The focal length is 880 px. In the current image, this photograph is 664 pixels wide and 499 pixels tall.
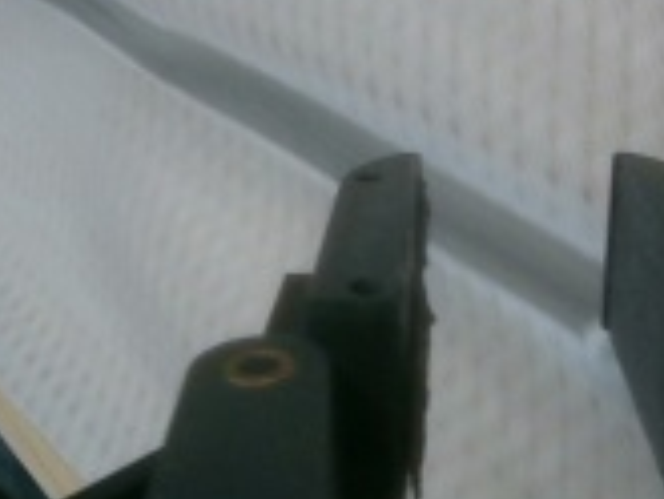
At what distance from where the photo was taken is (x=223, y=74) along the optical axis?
224 millimetres

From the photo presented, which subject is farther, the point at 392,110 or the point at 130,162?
the point at 130,162

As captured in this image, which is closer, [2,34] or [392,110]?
[392,110]

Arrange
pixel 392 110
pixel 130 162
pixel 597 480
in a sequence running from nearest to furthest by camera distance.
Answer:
pixel 597 480
pixel 392 110
pixel 130 162

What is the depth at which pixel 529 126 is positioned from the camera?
0.174 m

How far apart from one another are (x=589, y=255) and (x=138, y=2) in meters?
0.149

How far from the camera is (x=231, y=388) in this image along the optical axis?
0.069 metres

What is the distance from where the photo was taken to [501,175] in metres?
0.175

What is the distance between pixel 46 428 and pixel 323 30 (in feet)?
0.394

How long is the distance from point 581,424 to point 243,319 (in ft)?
0.268

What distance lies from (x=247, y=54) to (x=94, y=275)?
0.228ft

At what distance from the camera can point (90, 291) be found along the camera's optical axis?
0.234 meters

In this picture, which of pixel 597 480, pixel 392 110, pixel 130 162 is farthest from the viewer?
pixel 130 162

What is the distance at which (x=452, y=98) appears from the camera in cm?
18.4

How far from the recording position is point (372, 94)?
196mm

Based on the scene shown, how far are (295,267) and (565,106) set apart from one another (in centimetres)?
7.0

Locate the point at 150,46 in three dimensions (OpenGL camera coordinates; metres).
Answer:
(-0.049, 0.056, -0.242)

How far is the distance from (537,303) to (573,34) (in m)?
0.056

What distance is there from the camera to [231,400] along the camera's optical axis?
0.222ft

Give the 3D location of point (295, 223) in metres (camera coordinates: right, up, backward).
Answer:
(-0.008, 0.006, -0.203)

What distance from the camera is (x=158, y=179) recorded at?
0.754ft

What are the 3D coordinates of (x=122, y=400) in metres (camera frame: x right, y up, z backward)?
(-0.049, -0.035, -0.219)

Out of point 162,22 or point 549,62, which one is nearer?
point 549,62
